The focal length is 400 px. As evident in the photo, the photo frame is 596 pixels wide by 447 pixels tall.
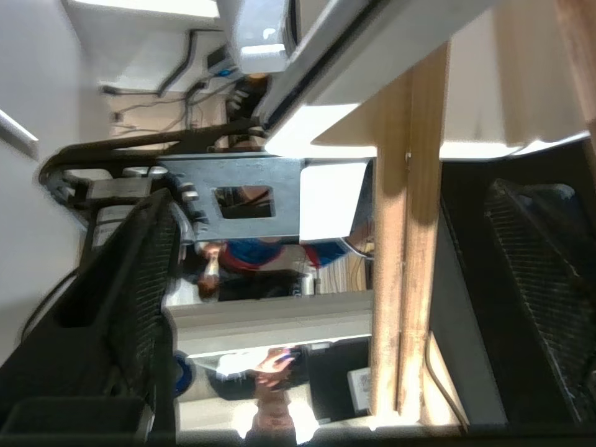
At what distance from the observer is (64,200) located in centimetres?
37.0

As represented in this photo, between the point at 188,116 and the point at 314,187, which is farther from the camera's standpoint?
the point at 188,116

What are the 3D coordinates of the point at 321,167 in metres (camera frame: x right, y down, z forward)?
(0.020, -0.046, 0.337)

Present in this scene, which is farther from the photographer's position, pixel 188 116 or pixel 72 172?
pixel 188 116

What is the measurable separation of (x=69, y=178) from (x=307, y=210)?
213 millimetres

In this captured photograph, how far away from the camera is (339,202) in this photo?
382 millimetres

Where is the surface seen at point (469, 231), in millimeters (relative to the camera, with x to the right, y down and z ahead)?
(125, 6, 293)

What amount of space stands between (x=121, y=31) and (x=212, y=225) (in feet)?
2.899

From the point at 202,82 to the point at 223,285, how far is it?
77.4 centimetres

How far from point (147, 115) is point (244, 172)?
1.322m

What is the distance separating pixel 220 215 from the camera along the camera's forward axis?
402 millimetres

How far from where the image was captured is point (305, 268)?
1711 mm

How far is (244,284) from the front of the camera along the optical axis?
1.605m

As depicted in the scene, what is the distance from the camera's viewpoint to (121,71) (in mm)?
1265

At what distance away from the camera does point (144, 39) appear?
1090 mm

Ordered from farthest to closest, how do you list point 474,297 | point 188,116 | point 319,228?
1. point 188,116
2. point 319,228
3. point 474,297

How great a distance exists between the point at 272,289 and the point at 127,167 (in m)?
1.338

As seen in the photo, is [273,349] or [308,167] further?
[273,349]

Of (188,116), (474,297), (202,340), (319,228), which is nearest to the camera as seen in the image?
(474,297)

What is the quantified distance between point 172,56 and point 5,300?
2.975ft

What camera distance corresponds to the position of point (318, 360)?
3.422 ft

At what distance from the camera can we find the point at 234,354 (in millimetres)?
920

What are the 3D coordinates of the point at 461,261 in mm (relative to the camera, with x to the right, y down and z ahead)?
(115, 27, 283)
